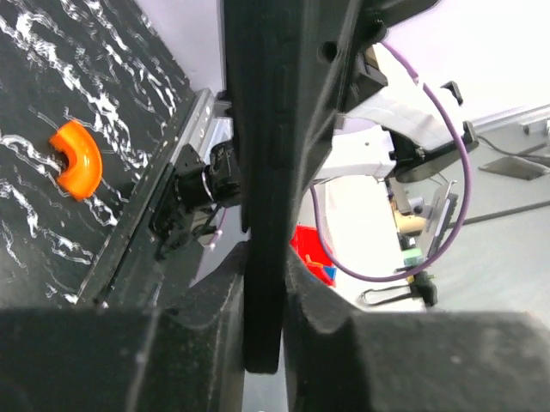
<question>Between pixel (x=243, y=88) and pixel (x=198, y=48), what's the distance (millimetres)?</question>
<answer>approx. 637mm</answer>
<question>Which of the two, pixel (x=122, y=139) or pixel (x=243, y=88), is further from the camera?</question>
<answer>pixel (x=122, y=139)</answer>
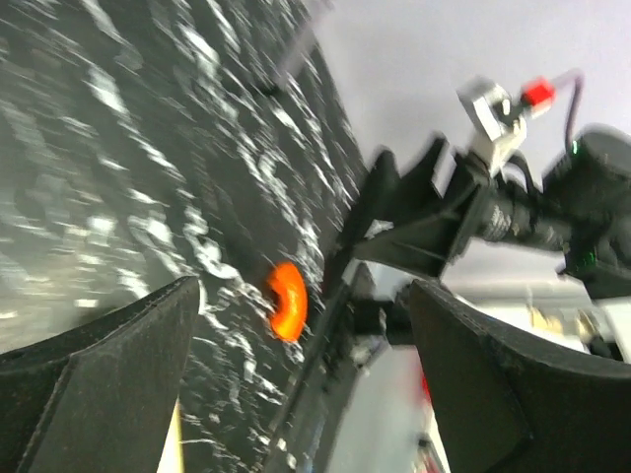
<question>Between pixel (x=92, y=349) and pixel (x=254, y=111), what's the distance (millimetres)?</question>
<answer>approx. 400mm</answer>
<question>Which of the two, pixel (x=91, y=265) or pixel (x=508, y=311), is further from the camera?</question>
<answer>pixel (x=508, y=311)</answer>
